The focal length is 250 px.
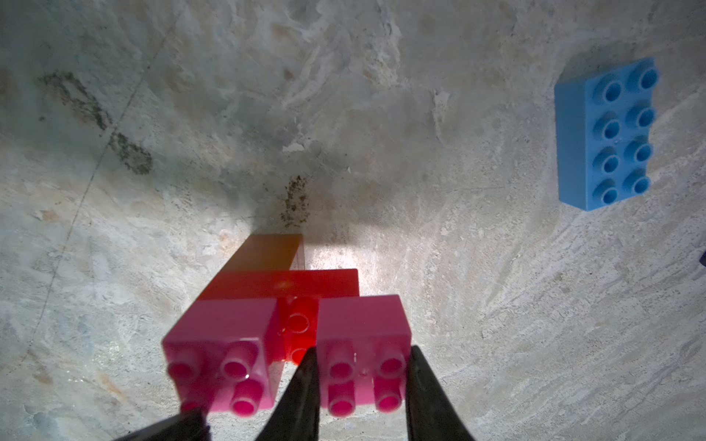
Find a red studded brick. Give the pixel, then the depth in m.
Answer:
[282, 284], 0.102 m

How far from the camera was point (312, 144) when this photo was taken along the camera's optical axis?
13.3cm

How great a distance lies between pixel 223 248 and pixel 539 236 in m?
0.20

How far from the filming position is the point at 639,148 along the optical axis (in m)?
0.12

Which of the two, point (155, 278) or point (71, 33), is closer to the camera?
point (71, 33)

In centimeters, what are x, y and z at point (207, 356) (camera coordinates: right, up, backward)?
(-4.9, -4.2, -7.9)

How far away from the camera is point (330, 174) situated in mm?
139

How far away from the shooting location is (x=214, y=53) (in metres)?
0.12

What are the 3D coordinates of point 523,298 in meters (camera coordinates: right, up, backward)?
(0.115, -0.053, -0.174)

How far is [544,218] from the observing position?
155 mm

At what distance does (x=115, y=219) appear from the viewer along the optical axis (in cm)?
13.9

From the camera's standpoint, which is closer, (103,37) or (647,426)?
(103,37)

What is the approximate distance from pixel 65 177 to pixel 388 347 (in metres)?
0.18

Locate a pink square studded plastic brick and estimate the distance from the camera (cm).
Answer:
[363, 325], 8.2 cm

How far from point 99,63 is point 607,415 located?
42.9cm

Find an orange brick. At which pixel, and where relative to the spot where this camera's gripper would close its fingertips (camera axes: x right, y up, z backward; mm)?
(267, 251), offset (-48, 34, -33)

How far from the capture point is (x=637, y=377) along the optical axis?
20.8 cm

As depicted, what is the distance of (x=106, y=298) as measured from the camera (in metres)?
0.15

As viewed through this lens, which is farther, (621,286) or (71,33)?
(621,286)

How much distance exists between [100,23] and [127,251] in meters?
0.11
